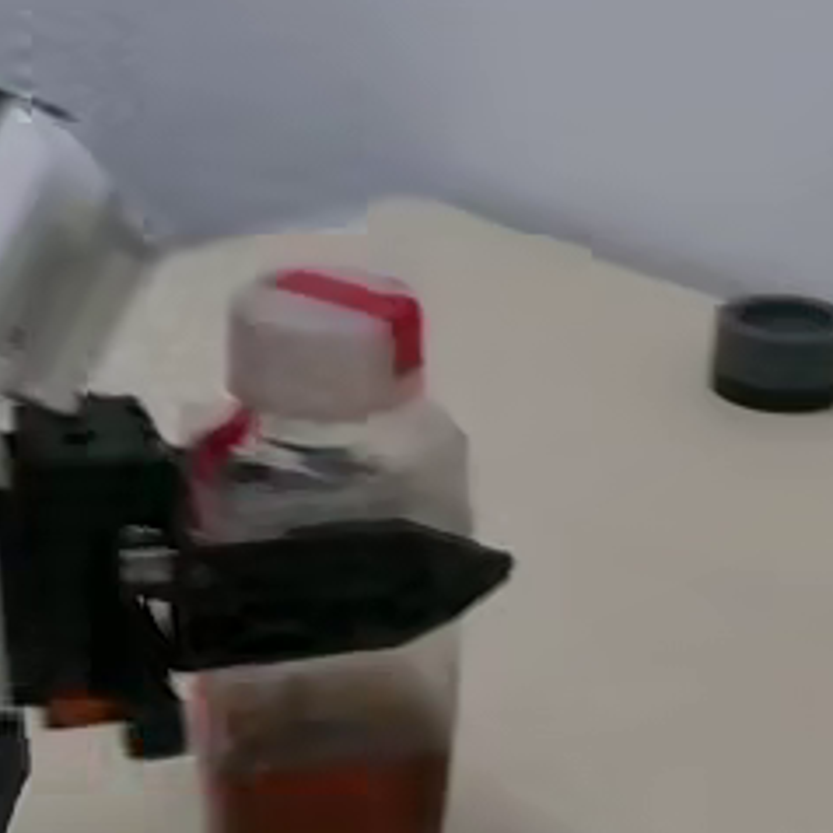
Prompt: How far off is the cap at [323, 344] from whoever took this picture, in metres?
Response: About 0.244 m from the camera.

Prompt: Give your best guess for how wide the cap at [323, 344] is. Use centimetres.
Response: roughly 3.4 cm

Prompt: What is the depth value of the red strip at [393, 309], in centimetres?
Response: About 24.9 cm from the camera.

